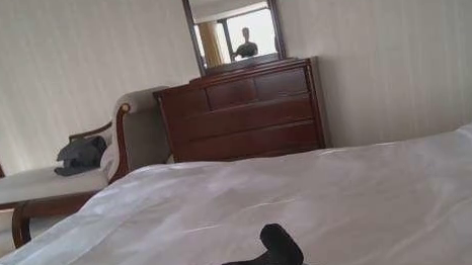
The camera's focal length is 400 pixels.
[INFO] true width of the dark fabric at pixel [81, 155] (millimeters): 373
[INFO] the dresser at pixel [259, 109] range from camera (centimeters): 276
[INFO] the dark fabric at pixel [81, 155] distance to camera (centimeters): 308
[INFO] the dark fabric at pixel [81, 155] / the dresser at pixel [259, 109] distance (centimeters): 147
